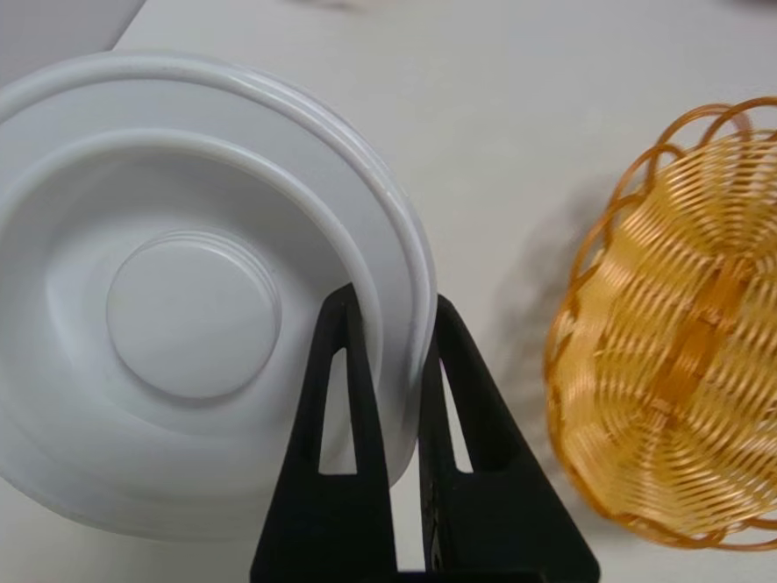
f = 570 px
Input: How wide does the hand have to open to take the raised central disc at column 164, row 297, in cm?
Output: 5.5 cm
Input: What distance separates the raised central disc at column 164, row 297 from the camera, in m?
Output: 0.178 m
